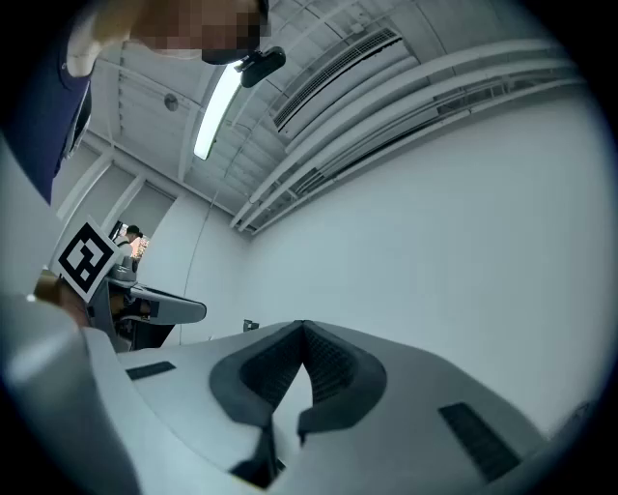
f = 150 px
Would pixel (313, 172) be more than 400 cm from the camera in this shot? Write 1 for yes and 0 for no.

0

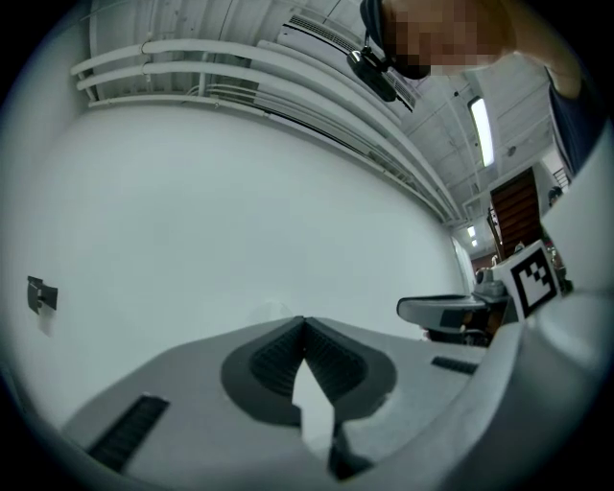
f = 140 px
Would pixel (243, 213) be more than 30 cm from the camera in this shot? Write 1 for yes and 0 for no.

1

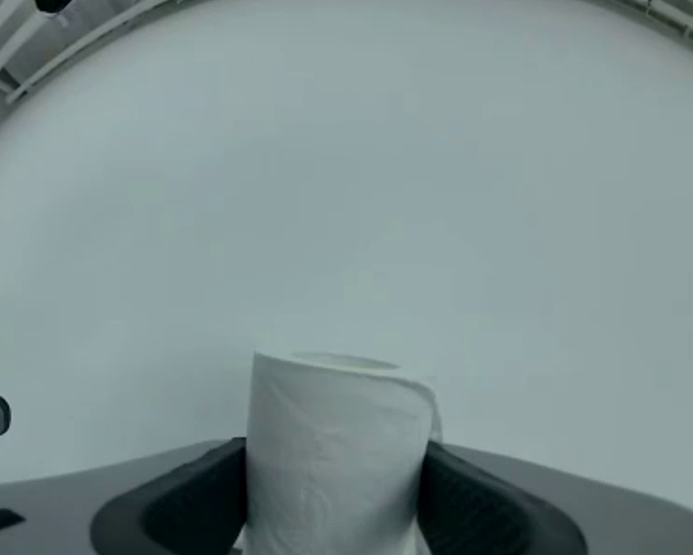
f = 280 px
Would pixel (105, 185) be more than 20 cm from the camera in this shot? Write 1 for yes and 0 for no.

1

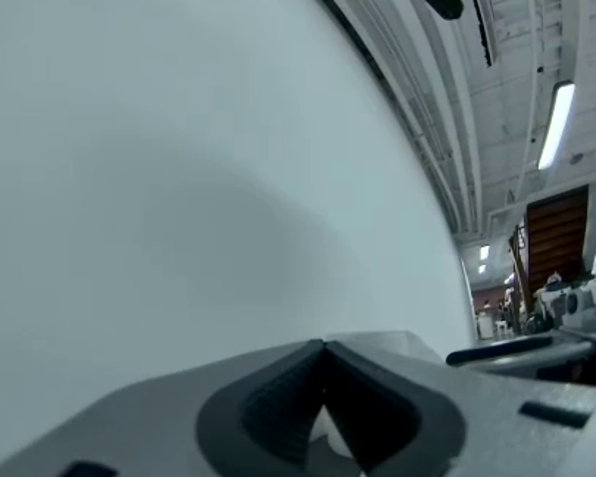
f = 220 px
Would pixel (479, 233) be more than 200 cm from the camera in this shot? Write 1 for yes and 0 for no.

1

